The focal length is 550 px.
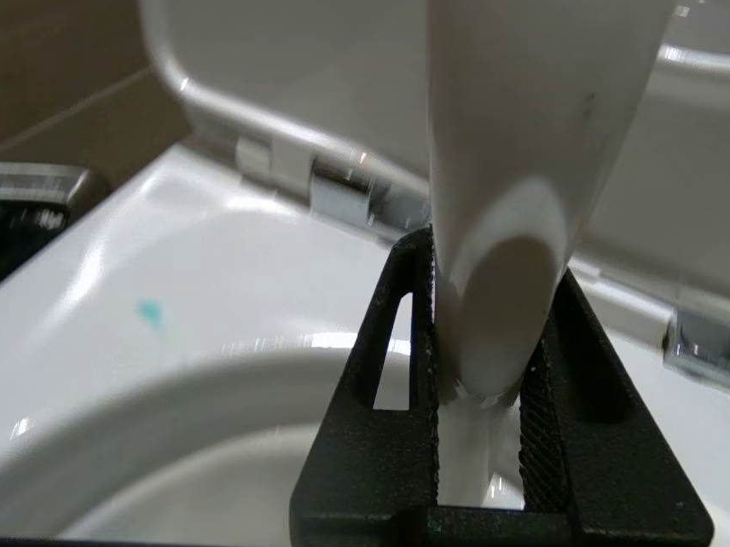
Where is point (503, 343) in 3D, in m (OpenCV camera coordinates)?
(0.023, 0.012, 0.090)

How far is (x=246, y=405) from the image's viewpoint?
243 millimetres

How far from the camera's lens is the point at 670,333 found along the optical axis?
21.8 cm

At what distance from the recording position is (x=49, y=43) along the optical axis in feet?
1.75

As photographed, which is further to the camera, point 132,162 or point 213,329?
point 132,162

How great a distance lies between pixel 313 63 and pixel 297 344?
11.3 cm

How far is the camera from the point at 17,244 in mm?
486

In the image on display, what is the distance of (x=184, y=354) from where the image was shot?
8.71 inches

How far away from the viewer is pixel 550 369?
8.8 cm

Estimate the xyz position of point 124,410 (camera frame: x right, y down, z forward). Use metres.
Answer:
(-0.090, 0.052, 0.216)

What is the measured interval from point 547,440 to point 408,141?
0.16 meters

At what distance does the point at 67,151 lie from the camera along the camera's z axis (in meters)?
0.59

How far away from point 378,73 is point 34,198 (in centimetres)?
37.0

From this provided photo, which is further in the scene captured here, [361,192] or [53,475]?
[361,192]

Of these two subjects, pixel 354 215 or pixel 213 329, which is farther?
pixel 354 215

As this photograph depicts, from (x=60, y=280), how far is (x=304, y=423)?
0.12m

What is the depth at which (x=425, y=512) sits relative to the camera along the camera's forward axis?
0.07 m

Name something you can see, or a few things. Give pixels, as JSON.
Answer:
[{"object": "white handle", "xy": [508, 165]}]
